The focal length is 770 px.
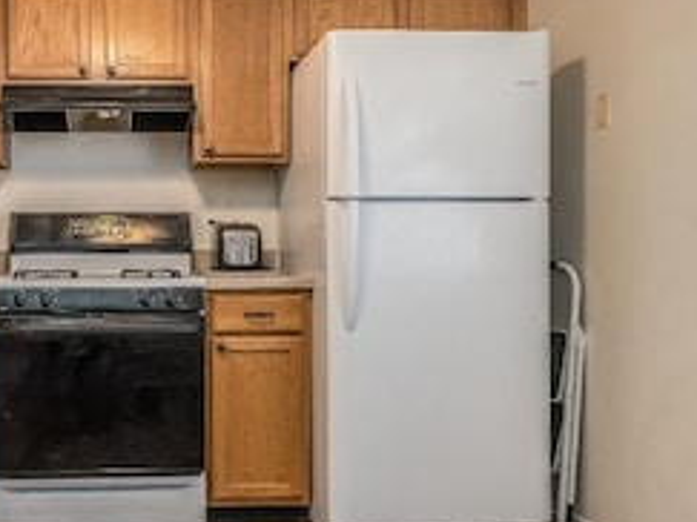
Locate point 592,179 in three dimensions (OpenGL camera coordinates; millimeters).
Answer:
(781, 288, -2925)

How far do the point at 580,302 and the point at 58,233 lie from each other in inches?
78.7

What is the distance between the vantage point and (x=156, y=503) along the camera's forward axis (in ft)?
8.77

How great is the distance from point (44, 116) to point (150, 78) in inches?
18.1

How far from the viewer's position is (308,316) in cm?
289

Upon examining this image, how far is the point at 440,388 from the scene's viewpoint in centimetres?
276

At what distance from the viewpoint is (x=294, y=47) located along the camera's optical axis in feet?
10.4

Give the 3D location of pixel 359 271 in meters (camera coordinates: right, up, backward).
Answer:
(0.01, -0.03, -2.66)

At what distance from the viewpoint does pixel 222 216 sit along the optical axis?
11.1ft

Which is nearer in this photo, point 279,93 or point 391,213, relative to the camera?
point 391,213

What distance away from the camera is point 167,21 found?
9.93 ft

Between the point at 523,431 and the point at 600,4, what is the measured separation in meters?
1.46

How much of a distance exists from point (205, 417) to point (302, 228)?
0.80 meters

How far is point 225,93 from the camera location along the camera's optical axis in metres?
3.10

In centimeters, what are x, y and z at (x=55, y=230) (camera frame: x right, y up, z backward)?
(-125, 13, -308)

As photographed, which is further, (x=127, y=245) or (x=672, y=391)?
(x=127, y=245)

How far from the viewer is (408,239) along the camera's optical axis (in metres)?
2.71

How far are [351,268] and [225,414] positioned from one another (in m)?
0.71

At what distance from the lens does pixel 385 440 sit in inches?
107

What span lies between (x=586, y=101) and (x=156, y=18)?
1.62 meters
